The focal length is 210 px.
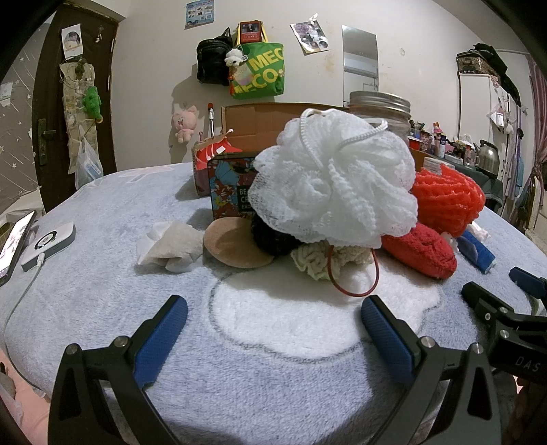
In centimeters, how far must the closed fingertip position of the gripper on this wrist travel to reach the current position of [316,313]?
3.2

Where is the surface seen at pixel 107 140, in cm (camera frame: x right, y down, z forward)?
(-126.3, -73.3, 109.0)

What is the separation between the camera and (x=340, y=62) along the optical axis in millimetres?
1039

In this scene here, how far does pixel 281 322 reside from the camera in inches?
4.11

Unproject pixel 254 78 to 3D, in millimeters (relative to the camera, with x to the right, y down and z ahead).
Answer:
(-111, -911, 949)

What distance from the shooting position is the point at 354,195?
0.278ft

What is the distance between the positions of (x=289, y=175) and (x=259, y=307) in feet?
0.24

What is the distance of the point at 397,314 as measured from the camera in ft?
0.34

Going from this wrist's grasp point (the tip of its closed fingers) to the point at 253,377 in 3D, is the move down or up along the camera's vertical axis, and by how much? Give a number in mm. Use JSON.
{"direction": "down", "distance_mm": 27}

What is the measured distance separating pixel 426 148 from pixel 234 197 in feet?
4.99

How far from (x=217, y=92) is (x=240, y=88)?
9.48 inches

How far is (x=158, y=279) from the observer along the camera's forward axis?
128 mm

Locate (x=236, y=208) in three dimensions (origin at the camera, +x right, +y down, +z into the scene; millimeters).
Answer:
(-31, -24, 172)

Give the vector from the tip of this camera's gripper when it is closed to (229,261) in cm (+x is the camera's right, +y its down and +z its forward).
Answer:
(-2.9, -1.9, 0.5)

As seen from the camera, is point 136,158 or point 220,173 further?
point 136,158

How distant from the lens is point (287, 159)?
101 millimetres

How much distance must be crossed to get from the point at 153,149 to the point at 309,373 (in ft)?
5.43

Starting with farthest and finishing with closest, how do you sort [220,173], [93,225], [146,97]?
1. [146,97]
2. [93,225]
3. [220,173]

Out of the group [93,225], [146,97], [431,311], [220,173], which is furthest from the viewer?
[146,97]

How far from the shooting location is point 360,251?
0.433 feet

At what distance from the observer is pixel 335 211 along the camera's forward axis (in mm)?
90

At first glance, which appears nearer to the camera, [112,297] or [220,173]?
[112,297]

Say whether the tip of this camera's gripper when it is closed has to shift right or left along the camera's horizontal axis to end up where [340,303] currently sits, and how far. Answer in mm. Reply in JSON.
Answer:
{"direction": "right", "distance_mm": 39}

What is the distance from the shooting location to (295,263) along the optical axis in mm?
136

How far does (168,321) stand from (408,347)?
10.5cm

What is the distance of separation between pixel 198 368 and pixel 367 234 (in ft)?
0.32

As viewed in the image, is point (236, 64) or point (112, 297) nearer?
point (112, 297)
